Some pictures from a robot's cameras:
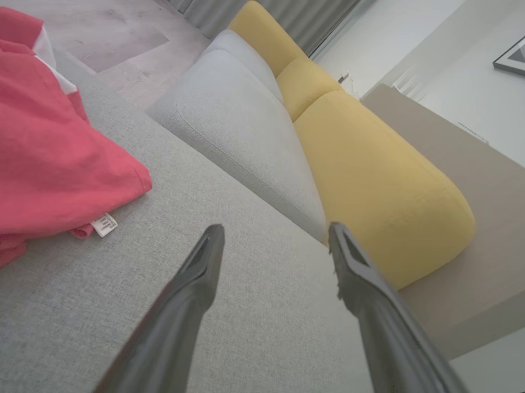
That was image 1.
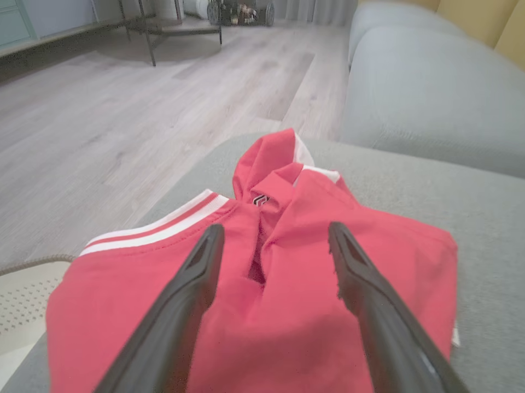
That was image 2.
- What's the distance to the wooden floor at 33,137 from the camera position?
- about 104.8 centimetres
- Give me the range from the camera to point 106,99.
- about 131.8 centimetres
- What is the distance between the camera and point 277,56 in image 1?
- about 258.8 centimetres
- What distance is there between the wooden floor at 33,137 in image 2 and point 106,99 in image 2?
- about 38.3 centimetres
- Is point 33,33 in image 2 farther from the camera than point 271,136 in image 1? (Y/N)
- Y
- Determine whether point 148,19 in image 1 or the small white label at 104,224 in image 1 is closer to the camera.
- the small white label at 104,224 in image 1
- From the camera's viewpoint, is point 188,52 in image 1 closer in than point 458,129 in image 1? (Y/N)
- N
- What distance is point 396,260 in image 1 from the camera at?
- about 76.1 centimetres
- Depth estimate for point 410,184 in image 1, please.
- about 72.6 centimetres
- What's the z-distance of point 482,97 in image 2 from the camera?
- about 54.5 centimetres
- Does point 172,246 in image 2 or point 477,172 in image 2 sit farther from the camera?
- point 477,172 in image 2
